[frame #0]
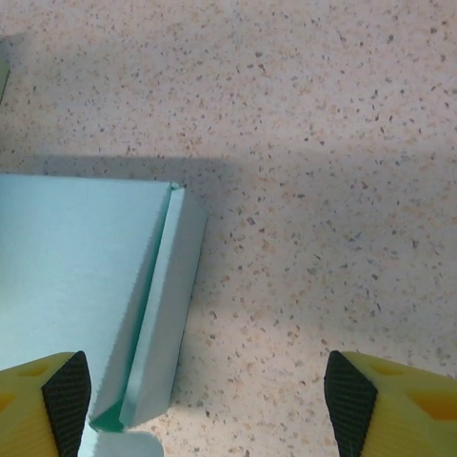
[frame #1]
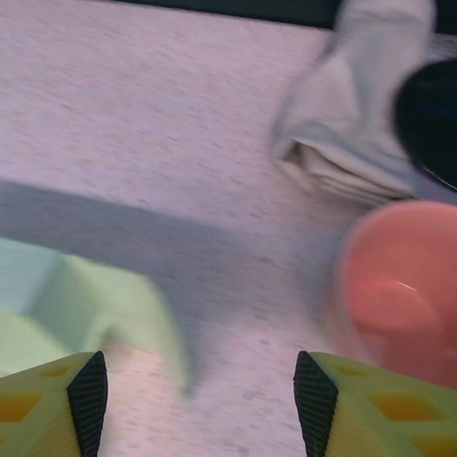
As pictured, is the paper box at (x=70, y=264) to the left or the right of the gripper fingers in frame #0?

left

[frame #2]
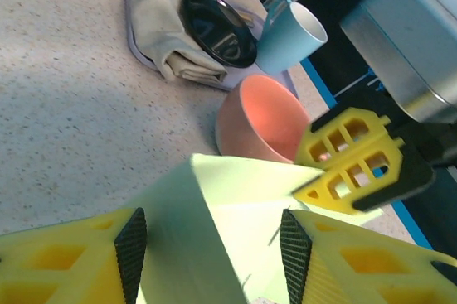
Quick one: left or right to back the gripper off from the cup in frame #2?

left

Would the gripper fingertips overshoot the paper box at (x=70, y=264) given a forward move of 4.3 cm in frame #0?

No

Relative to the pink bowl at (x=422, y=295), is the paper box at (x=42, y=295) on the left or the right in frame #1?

left

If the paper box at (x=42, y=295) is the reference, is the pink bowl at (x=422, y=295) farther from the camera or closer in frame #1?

farther

